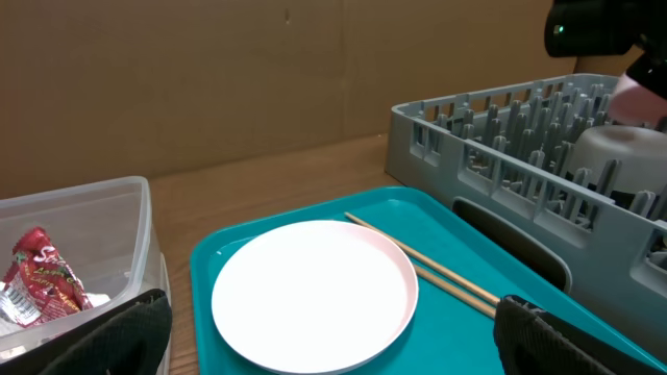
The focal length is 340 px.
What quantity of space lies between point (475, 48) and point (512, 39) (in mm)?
103

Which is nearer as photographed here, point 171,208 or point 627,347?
point 627,347

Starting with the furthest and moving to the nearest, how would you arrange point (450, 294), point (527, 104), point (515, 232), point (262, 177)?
point (527, 104) → point (262, 177) → point (515, 232) → point (450, 294)

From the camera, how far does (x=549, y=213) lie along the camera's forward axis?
1.056 ft

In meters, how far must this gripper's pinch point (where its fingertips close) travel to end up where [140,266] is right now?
0.170

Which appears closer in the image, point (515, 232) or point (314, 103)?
point (515, 232)

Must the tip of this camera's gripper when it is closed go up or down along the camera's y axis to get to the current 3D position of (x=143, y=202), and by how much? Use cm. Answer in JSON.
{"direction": "up", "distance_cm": 2.2}

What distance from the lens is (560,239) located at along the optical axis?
1.023 feet

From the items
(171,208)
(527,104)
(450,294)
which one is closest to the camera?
(450,294)

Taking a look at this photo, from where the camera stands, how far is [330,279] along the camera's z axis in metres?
0.334

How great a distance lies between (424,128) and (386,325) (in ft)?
0.903

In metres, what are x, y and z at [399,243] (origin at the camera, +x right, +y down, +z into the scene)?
(0.073, 0.062, 0.383)

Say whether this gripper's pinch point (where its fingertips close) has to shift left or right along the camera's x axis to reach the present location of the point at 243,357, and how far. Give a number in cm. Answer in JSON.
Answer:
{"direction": "left", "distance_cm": 7.2}

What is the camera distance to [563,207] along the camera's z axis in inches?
12.30

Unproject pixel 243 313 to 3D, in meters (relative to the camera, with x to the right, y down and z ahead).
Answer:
(-0.080, 0.109, 0.295)

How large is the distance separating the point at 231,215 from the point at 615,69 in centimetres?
95.6

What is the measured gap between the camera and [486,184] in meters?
0.384

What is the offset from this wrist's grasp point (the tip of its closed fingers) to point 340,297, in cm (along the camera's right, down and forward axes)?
(0.6, 6.7, 21.9)

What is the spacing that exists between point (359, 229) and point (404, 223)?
0.256ft

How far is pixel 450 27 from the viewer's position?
668 millimetres

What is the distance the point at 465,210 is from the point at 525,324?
0.350 meters

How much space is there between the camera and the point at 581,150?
0.414 m

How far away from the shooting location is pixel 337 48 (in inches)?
23.40

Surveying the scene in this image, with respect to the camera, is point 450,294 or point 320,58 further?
point 320,58

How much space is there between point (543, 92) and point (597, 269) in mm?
502

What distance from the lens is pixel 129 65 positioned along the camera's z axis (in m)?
0.486

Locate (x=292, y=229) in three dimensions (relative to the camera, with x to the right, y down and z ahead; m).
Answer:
(-0.048, 0.046, 0.381)
